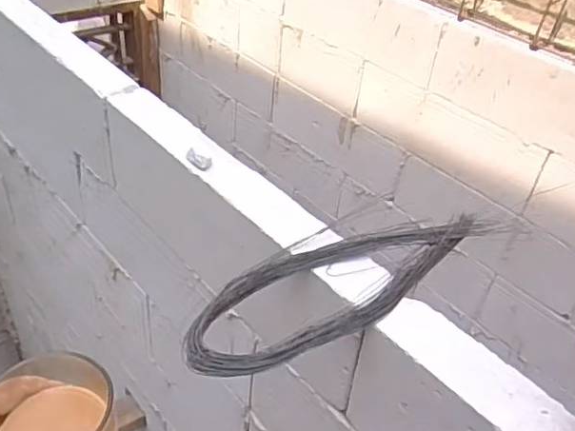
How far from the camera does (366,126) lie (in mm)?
1778

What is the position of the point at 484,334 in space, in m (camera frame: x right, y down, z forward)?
(0.583, 0.353, 1.679)

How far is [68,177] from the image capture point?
50.55 inches

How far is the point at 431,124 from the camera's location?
5.163ft

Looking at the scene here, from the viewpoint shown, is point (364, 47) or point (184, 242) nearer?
point (184, 242)

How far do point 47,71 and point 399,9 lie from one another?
90.3 cm

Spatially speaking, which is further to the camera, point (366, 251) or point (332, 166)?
point (332, 166)

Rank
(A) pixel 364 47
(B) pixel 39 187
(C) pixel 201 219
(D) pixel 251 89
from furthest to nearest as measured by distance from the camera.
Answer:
(D) pixel 251 89
(A) pixel 364 47
(B) pixel 39 187
(C) pixel 201 219

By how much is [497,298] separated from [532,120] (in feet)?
1.748

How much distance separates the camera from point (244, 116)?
2269mm

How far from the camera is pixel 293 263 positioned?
2.222ft

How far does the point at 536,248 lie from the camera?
1.471 metres

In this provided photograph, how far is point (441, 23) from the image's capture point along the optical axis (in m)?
1.447

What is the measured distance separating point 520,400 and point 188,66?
7.050 ft

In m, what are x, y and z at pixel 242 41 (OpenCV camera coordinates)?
(-0.167, -0.644, 2.118)

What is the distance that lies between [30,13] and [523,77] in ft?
3.625

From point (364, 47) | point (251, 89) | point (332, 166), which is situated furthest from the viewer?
point (251, 89)

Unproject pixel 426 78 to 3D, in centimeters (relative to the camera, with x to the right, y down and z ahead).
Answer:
(37.5, -37.1, 153.9)

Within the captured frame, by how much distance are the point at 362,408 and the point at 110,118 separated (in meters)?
0.622

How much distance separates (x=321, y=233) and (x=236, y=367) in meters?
0.227

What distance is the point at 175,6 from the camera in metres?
2.336

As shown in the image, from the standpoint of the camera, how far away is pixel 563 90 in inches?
49.88

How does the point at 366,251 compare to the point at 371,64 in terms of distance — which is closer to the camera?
the point at 366,251
